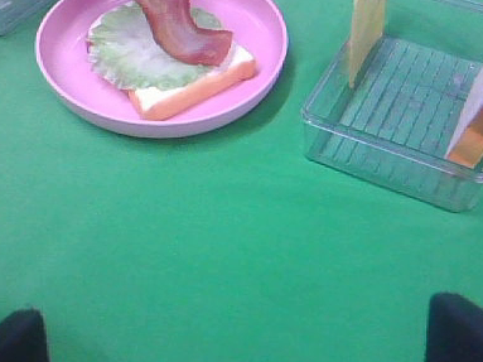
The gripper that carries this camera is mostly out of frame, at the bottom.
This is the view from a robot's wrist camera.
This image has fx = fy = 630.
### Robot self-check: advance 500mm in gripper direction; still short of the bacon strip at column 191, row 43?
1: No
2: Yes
1: No

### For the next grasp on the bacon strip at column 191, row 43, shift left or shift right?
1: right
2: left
2: left

